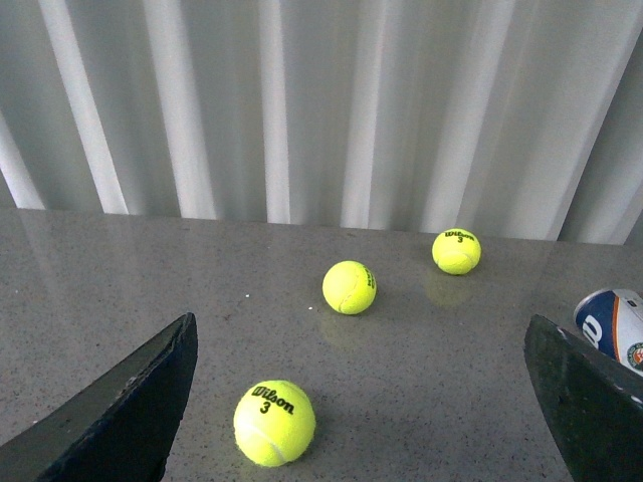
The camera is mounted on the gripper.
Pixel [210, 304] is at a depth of 51.2 cm.
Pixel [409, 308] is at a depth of 53.1 cm.
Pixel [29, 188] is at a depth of 69.2 cm.
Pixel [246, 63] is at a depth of 58.4 cm.
